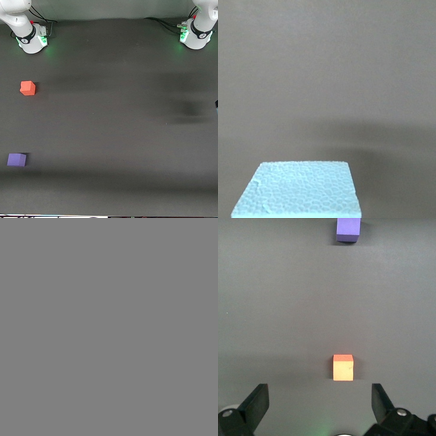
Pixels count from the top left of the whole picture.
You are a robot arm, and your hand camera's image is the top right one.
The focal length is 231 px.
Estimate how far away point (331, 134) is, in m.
0.35
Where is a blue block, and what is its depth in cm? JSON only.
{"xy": [296, 200], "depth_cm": 11.5}
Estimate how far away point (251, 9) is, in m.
0.30
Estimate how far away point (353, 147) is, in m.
0.35
